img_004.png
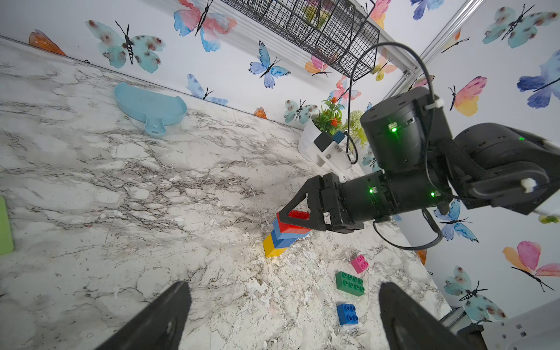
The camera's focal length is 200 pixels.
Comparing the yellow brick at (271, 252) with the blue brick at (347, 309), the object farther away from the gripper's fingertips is the blue brick.
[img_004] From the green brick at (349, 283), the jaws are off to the left as seen in the photo.
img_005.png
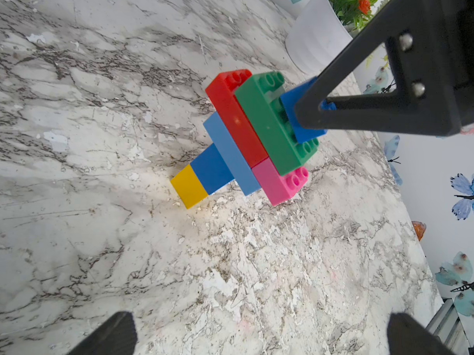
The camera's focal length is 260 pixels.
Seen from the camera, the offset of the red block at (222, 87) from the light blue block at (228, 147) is 0.1 cm left, 3.3 cm up and 1.8 cm back.
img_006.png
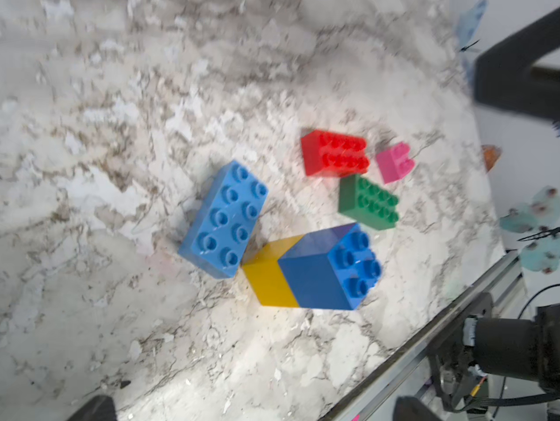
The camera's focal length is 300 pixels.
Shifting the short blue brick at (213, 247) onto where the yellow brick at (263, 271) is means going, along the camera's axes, 2.9 cm right, 1.4 cm down and 1.7 cm forward.
